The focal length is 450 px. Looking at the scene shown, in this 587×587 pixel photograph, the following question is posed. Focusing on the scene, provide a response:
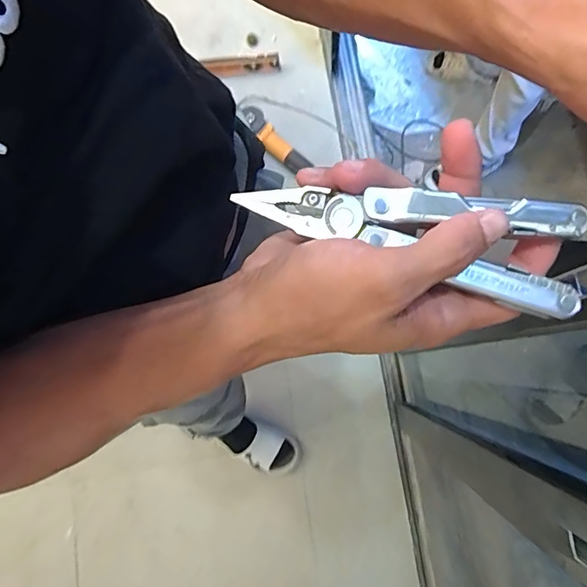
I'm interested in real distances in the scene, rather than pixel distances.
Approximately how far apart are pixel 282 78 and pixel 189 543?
137.7 centimetres

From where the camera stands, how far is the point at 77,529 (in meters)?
1.26

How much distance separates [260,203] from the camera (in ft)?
0.65

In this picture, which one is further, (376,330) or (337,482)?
(337,482)

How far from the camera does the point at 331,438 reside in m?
1.19

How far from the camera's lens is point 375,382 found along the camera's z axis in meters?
1.22

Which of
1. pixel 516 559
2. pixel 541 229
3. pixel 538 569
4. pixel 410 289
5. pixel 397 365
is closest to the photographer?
pixel 410 289

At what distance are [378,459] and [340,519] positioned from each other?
21.2 centimetres

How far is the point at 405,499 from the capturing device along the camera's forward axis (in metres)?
1.18

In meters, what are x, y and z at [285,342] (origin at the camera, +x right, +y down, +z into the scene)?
(-0.003, 0.021, 0.193)

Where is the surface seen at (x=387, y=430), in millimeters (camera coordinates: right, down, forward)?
(254, 361, 1195)

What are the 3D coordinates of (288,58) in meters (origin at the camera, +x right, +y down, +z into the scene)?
(-0.013, -0.749, 1.394)

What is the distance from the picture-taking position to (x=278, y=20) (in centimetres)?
138.6

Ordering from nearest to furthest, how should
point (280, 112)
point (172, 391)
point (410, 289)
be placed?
1. point (410, 289)
2. point (172, 391)
3. point (280, 112)

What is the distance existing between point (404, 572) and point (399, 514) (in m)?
0.14

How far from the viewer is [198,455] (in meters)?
1.43

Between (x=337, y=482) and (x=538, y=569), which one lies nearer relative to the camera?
(x=538, y=569)

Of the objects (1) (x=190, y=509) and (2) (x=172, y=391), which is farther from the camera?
(1) (x=190, y=509)

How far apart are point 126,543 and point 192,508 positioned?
0.18m

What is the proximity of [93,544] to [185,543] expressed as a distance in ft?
0.76

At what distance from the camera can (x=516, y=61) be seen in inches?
7.39

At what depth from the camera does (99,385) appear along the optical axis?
239mm

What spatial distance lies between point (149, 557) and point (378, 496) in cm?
62.6
